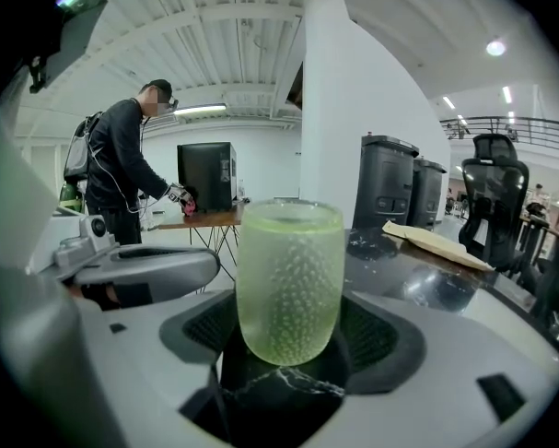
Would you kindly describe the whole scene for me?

A translucent green cup with a bumpy texture stands on a dark, veined tabletop between the jaws of a grey gripper. Behind it, a person in dark clothes and a cap, wearing a backpack and gloves, leans over a wooden-topped table. The room is a bright, white-walled workspace with tall black machines and a black mesh office chair on the right.

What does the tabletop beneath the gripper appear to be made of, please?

Black marble or similar stone

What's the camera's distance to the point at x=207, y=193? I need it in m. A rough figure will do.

0.91 m

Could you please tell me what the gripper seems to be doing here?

Grasping or positioning around a cup

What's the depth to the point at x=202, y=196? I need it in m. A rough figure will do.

0.90 m

